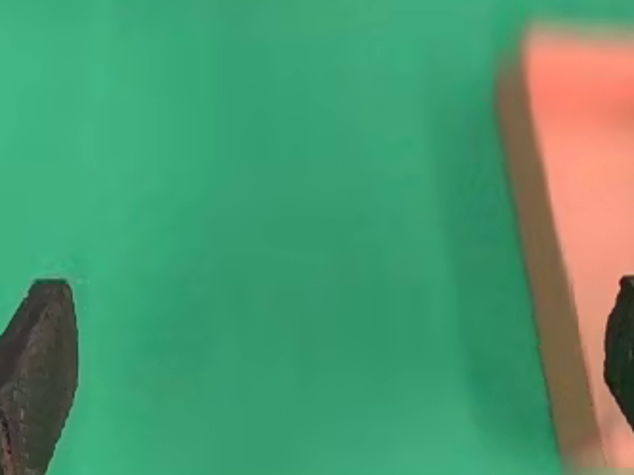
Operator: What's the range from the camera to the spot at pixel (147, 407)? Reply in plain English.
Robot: The distance between the lens and the spot at pixel (147, 407) is 39.0 centimeters.
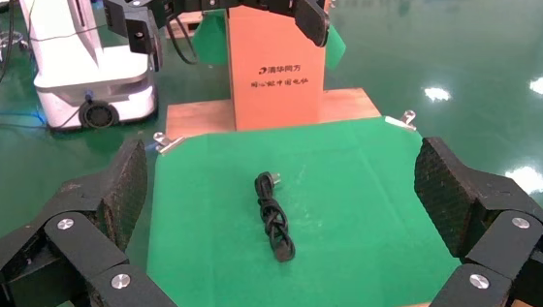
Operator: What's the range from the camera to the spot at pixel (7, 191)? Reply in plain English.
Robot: The distance between the lens and the spot at pixel (7, 191) is 172.6 centimeters.
